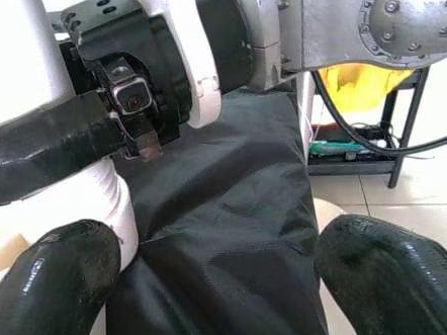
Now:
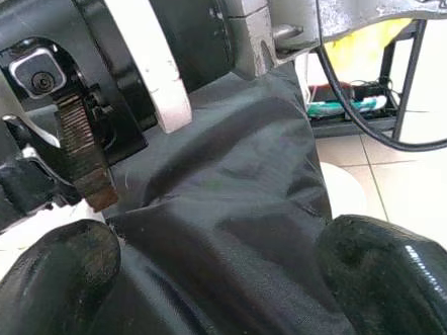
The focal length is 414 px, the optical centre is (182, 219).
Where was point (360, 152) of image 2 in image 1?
[358, 192]
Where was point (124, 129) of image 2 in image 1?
moved
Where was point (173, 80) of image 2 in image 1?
moved
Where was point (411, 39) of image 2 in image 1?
[412, 89]
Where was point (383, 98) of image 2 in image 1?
[383, 142]
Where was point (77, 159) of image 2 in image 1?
moved
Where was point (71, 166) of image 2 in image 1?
moved
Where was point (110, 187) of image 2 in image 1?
moved
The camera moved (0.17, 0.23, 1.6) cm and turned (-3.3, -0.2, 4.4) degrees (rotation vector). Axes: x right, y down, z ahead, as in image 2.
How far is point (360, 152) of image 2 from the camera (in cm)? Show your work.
Same point in image 1: (358, 192)
Lens distortion: small
With the camera's turn undone = (358, 192) rotated by (3.3, 0.2, -4.4) degrees = (357, 154)
Disparity in x = 357 - 360 = -3 px, too small to triangulate
Depth: about 90.9 cm
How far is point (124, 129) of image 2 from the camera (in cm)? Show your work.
Same point in image 1: it moved, so can't triangulate
Depth: about 9.7 cm
